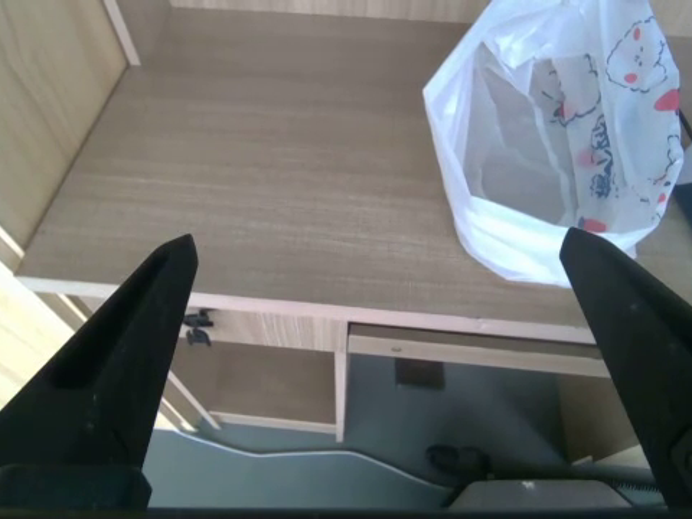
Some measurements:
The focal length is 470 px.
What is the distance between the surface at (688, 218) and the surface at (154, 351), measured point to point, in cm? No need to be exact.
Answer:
That's roughly 54 centimetres.
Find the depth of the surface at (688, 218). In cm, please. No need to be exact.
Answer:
I'd estimate 48 centimetres.
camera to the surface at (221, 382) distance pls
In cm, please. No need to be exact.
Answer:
95 centimetres from the camera.
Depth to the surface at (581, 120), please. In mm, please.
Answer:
The camera is 524 millimetres from the surface at (581, 120).
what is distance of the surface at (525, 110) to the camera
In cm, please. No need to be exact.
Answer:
Roughly 56 centimetres.
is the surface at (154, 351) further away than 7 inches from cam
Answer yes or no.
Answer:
No
